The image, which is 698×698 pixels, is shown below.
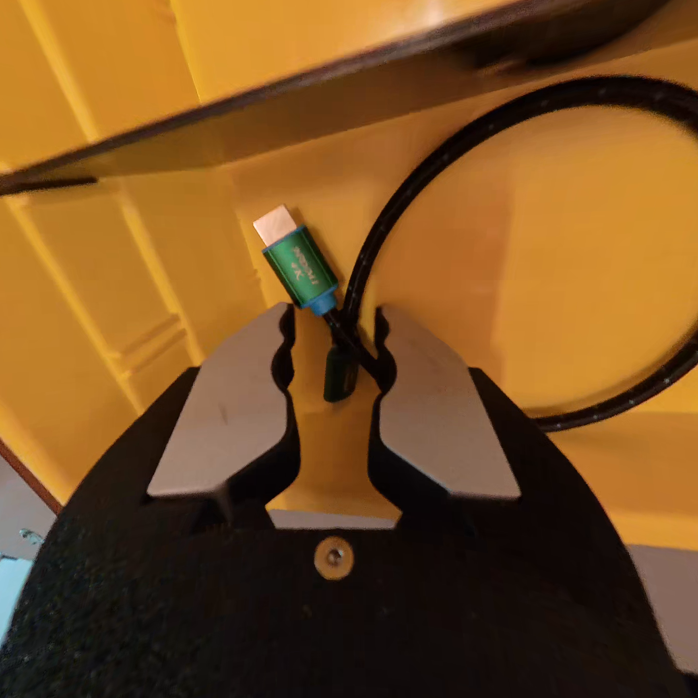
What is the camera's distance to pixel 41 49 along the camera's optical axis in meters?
0.068

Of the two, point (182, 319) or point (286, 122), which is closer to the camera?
point (286, 122)

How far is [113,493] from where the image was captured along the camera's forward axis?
61 millimetres

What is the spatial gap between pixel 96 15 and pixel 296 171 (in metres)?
0.064

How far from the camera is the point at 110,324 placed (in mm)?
84

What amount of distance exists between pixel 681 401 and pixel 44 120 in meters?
0.231

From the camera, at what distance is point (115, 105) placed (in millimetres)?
83

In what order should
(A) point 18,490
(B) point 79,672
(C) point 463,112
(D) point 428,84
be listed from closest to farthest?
(B) point 79,672, (D) point 428,84, (C) point 463,112, (A) point 18,490

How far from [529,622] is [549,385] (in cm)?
12.2

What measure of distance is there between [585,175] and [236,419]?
0.423 feet

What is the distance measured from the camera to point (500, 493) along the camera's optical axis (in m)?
0.064

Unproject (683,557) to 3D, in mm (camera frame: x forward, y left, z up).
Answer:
(193, -183, -113)

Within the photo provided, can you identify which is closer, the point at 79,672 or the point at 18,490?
the point at 79,672

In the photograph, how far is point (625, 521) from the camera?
0.120 meters

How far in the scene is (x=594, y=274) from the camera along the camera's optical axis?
121 mm

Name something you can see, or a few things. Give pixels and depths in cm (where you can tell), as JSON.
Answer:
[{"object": "yellow bin", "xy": [577, 267], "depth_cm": 12.0}, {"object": "black braided HDMI cable", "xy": [393, 211]}]

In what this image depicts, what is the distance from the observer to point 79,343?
79 millimetres

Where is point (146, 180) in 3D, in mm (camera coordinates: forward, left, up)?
(92, 61, 51)
